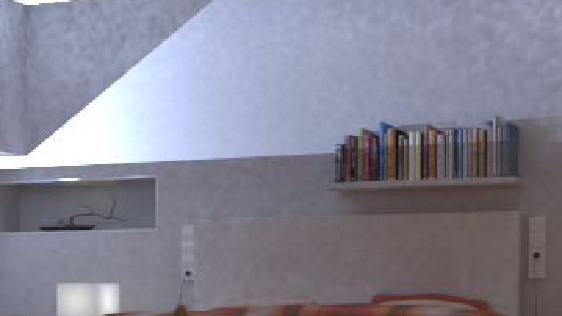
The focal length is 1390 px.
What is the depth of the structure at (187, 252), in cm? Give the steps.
Endpoints: (187, 224), (187, 280)
Physical size ≈ 29.6 cm
Size in the image = 280 − 224 = 56 px
Depth = focal length × physical size ÷ size in the image = 1390 × 29.6 ÷ 56 = 734.7 cm
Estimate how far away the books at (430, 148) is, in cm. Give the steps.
Endpoints: (432, 125), (432, 178)
Physical size ≈ 25.4 cm
Size in the image = 178 − 125 = 53 px
Depth = focal length × physical size ÷ size in the image = 1390 × 25.4 ÷ 53 = 666.2 cm
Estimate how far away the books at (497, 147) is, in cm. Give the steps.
Endpoints: (499, 116), (499, 178)
Physical size ≈ 28.7 cm
Size in the image = 178 − 116 = 62 px
Depth = focal length × physical size ÷ size in the image = 1390 × 28.7 ÷ 62 = 643.4 cm
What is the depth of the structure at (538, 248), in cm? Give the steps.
Endpoints: (537, 216), (536, 280)
Physical size ≈ 29.9 cm
Size in the image = √((537 − 536)² + (280 − 216)²) = 64 px
Depth = focal length × physical size ÷ size in the image = 1390 × 29.9 ÷ 64 = 649.4 cm
